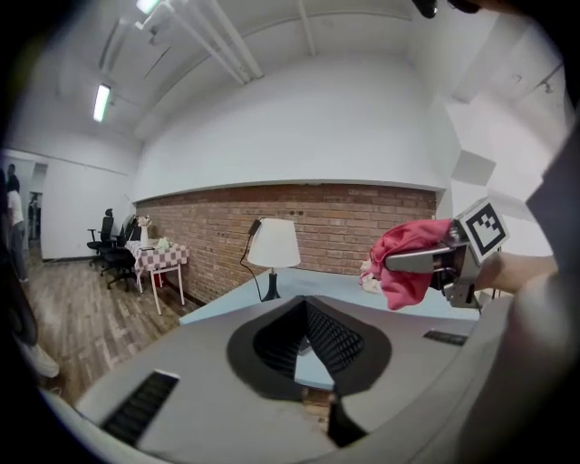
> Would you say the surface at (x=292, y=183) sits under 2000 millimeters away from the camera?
yes
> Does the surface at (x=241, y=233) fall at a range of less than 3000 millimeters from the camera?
yes
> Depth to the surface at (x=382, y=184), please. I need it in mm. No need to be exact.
approx. 835 millimeters
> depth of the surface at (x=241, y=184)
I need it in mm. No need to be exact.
approx. 1101 millimeters
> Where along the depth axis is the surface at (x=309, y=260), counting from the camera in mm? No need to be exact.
approx. 1033 millimeters
